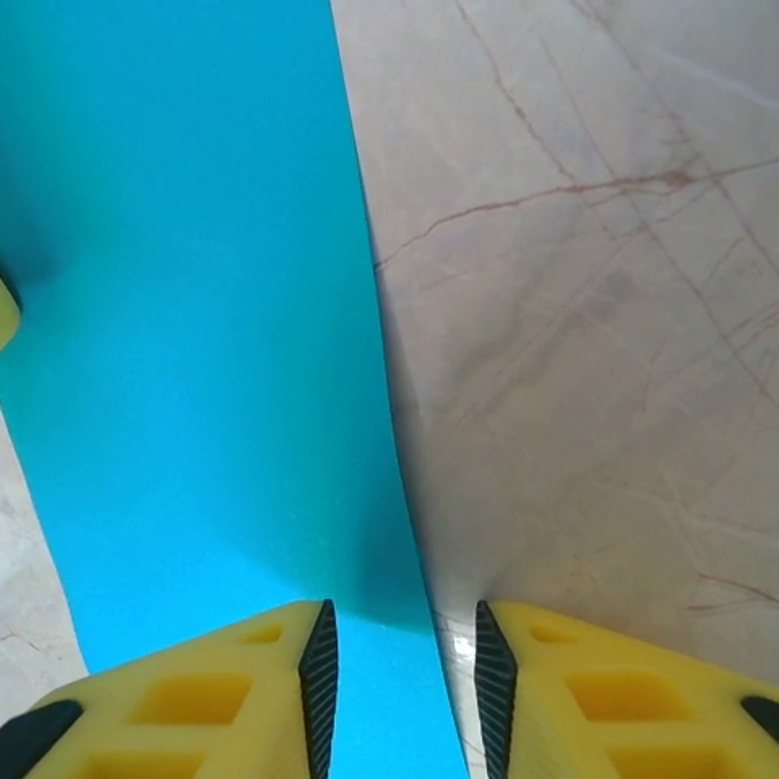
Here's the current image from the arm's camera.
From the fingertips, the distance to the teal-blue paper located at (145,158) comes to 3 in.
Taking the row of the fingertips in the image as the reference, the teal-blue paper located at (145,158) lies above it.
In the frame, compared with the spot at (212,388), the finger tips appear lower.
